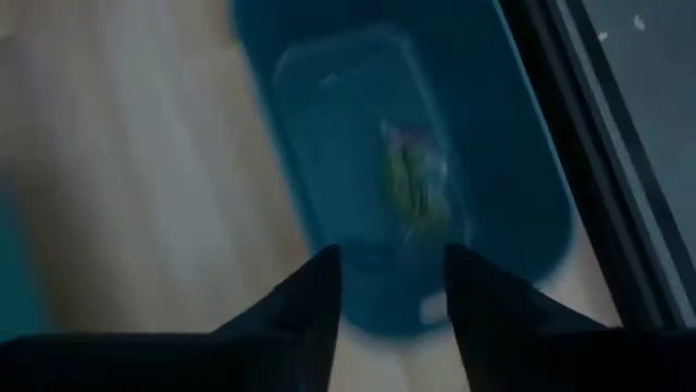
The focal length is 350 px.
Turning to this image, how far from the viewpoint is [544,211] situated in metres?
0.15

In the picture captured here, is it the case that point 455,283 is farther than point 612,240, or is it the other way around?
point 612,240

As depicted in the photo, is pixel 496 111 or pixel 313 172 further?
pixel 313 172

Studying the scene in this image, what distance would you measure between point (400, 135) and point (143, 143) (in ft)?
0.43

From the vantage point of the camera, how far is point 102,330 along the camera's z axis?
161mm

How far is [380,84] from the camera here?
19.4 cm

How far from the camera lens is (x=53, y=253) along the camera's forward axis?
0.528 feet

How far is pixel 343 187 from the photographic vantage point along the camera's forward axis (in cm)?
18.5

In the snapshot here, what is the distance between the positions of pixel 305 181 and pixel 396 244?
0.06 meters

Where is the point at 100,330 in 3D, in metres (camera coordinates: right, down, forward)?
(-0.115, 0.061, 0.161)

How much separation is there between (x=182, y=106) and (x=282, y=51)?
0.06 meters

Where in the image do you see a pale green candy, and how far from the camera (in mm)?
(413, 187), 182 mm

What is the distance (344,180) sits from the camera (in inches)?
7.29

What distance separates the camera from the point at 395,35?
192mm

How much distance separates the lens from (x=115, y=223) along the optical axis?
16.7cm

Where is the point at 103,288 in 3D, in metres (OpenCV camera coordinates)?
(-0.115, 0.042, 0.163)

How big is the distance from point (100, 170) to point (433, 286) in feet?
0.55

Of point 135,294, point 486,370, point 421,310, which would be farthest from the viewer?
point 135,294
